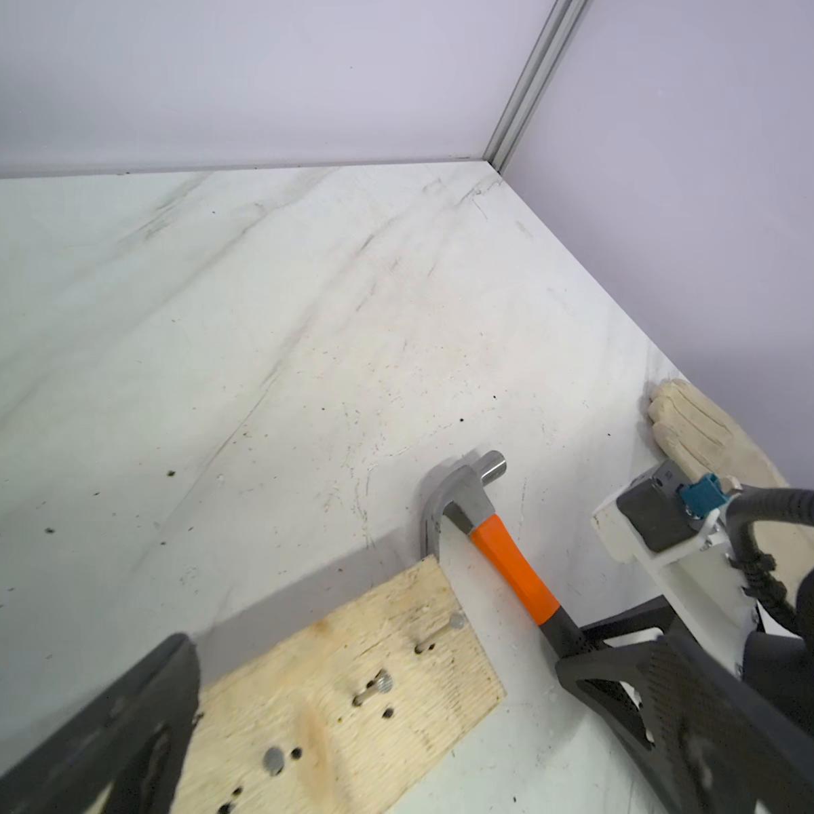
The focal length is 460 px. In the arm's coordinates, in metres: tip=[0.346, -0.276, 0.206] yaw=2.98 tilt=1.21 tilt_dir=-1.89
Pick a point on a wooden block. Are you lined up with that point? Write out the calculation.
Wooden block: at (282, 705)
Spot straight below the gripper: (300, 744)
Error right in the picture ≈ -0.011 m
Error up in the picture ≈ 0.013 m
Picture right, in the arm's axes = (cos(yaw), sin(yaw)) = (cos(2.98), sin(2.98)) = (-0.987, 0.161)
Picture up, in the arm's axes = (-sin(yaw), cos(yaw)) = (-0.161, -0.987)
Move = error right × picture right + error up × picture up = -0.011 × (-0.987, 0.161) + 0.013 × (-0.161, -0.987) = (0.009, -0.015) m
New position = tip + move = (0.346, -0.276) + (0.009, -0.015) = (0.355, -0.291) m
Length of the move = √(0.009² + (-0.015)²) = 0.017 m
Lined up (within 0.02 m)? 0.017 < 0.02, so yes
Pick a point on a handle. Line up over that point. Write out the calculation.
Handle: at (490, 535)
Spot straight below the gripper: (300, 744)
Error right in the picture ≈ 0.114 m
Error up in the picture ≈ 0.120 m
Picture right, in the arm's axes = (cos(yaw), sin(yaw)) = (cos(2.98), sin(2.98)) = (-0.987, 0.161)
Picture up, in the arm's axes = (-sin(yaw), cos(yaw)) = (-0.161, -0.987)
Move = error right × picture right + error up × picture up = 0.114 × (-0.987, 0.161) + 0.120 × (-0.161, -0.987) = (-0.132, -0.100) m
New position = tip + move = (0.346, -0.276) + (-0.132, -0.100) = (0.214, -0.376) m
Length of the move = √((-0.132)² + (-0.100)²) = 0.166 m
Lined up before moving (within 0.02 m)? 0.166 ≥ 0.02, so no
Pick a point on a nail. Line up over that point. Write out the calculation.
Nail: at (458, 617)
Spot straight below the gripper: (300, 744)
Error right in the picture ≈ 0.077 m
Error up in the picture ≈ 0.058 m
Picture right, in the arm's axes = (cos(yaw), sin(yaw)) = (cos(2.98), sin(2.98)) = (-0.987, 0.161)
Picture up, in the arm's axes = (-sin(yaw), cos(yaw)) = (-0.161, -0.987)
Move = error right × picture right + error up × picture up = 0.077 × (-0.987, 0.161) + 0.058 × (-0.161, -0.987) = (-0.085, -0.045) m
New position = tip + move = (0.346, -0.276) + (-0.085, -0.045) = (0.261, -0.321) m
Length of the move = √((-0.085)² + (-0.045)²) = 0.096 m
Lined up before moving (within 0.02 m)? 0.096 ≥ 0.02, so no
